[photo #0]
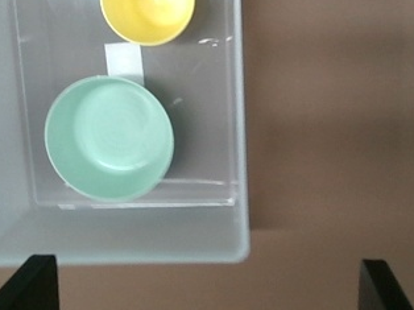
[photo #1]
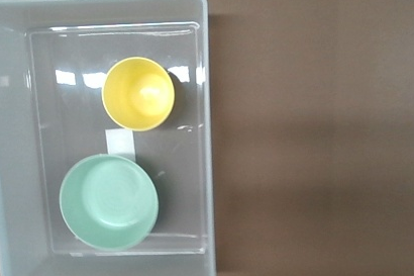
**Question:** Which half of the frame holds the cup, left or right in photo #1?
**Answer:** left

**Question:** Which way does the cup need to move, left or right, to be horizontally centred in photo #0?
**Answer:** right

